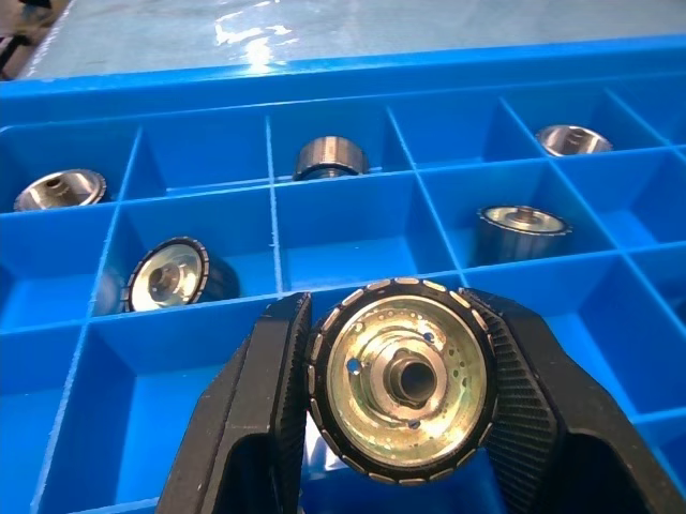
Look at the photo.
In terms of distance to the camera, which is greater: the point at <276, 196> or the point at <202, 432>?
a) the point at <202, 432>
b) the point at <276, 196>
b) the point at <276, 196>

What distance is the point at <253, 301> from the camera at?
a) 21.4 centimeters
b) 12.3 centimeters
b) 12.3 centimeters

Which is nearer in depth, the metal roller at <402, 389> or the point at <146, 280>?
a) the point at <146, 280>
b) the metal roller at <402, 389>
b) the metal roller at <402, 389>

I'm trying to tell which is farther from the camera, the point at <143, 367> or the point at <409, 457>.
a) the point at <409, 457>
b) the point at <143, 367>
b) the point at <143, 367>

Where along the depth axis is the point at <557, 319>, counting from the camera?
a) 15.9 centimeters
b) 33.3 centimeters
a) 15.9 centimeters

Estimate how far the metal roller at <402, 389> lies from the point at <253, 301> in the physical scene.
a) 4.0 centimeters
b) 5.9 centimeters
b) 5.9 centimeters

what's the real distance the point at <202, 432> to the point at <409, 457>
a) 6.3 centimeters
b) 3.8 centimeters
b) 3.8 centimeters

